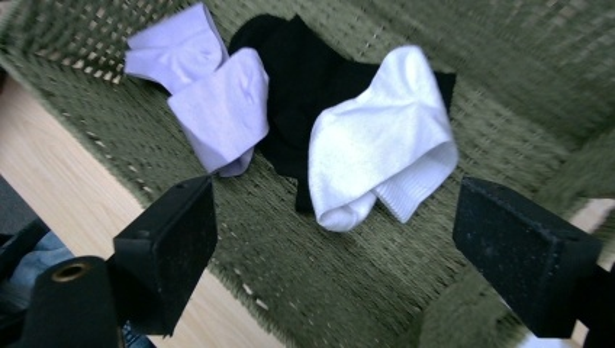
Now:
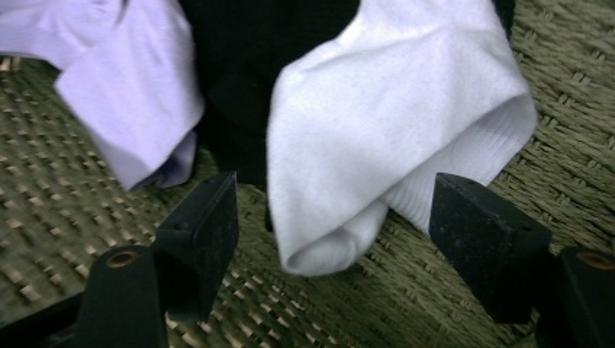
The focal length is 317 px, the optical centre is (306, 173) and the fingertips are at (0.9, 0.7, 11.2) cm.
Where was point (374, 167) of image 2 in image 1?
[372, 171]
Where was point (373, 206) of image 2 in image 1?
[368, 195]
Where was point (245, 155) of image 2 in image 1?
[290, 160]
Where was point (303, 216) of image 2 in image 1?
[329, 195]
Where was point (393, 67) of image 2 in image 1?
[387, 119]
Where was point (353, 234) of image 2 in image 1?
[355, 210]
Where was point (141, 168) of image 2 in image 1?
[221, 159]
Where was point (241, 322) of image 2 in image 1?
[271, 269]
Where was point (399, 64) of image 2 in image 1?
[390, 118]
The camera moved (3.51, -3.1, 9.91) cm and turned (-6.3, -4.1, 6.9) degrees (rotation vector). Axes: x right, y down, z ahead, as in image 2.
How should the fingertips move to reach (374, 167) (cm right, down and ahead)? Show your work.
Same point in image 1: (372, 171)
Lens distortion: small
With the camera's turn undone = (372, 171) rotated by (6.3, 4.1, -6.9) degrees = (394, 126)
Disparity in y = 126 - 167 = -41 px
Pixels from centre = 126 - 173 = -47 px
Depth = (focal length · move down - pixels from centre · move ahead) / disparity = (317 · (-3.1) - (-47) · 9.91) / (-41) = (-982.7 - (-465.77)) / (-41) = -516.93 / (-41) = 12.6 cm
Right of the camera = (x - centre x) · depth / focal length = (374 - 306) · 12.6 / 317 = 2.7 cm
Down from the camera = (y - centre y) · depth / focal length = (167 - 173) · 12.6 / 317 = -0.2 cm
From the fingertips = (right, down, depth) - fingertips = (2.7, -0.2, 12.6) - (0.9, 0.7, 11.2) = (1.8, -0.9, 1.4) cm
Is that point where the fingertips would close? no
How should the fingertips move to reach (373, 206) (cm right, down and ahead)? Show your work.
Same point in image 1: (368, 195)
Lens distortion: small
With the camera's turn undone = (368, 195) rotated by (6.3, 4.1, -6.9) degrees = (392, 151)
Disparity in y = 151 - 206 = -55 px
Pixels from centre = 151 - 173 = -22 px
Depth = (focal length · move down - pixels from centre · move ahead) / disparity = (317 · (-3.1) - (-22) · 9.91) / (-55) = (-982.7 - (-218.02)) / (-55) = -764.68 / (-55) = 13.9 cm
Right of the camera = (x - centre x) · depth / focal length = (373 - 306) · 13.9 / 317 = 2.9 cm
Down from the camera = (y - centre y) · depth / focal length = (206 - 173) · 13.9 / 317 = 1.4 cm
From the fingertips = (right, down, depth) - fingertips = (2.9, 1.4, 13.9) - (0.9, 0.7, 11.2) = (2.0, 0.7, 2.7) cm
Is that point where the fingertips would close? no
